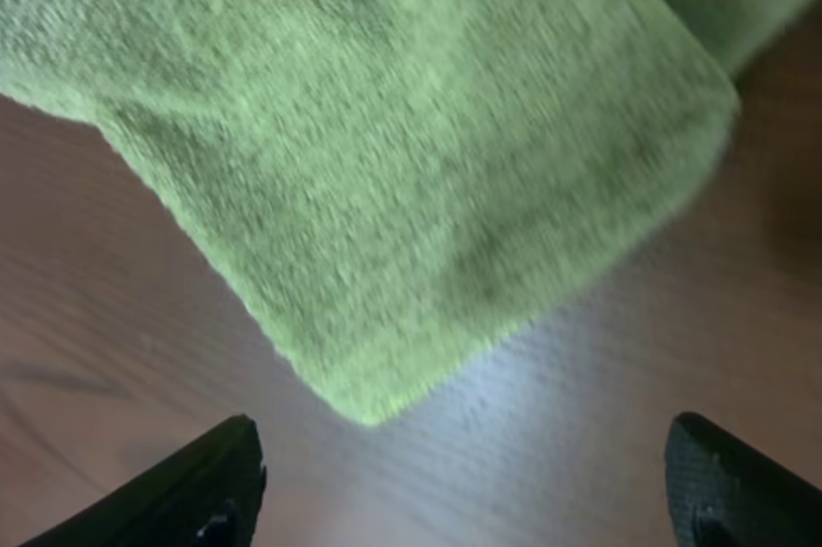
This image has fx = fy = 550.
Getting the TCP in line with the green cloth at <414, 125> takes 10 mm to the left and 44 mm up.
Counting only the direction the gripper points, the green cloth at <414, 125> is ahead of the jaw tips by 63 mm.
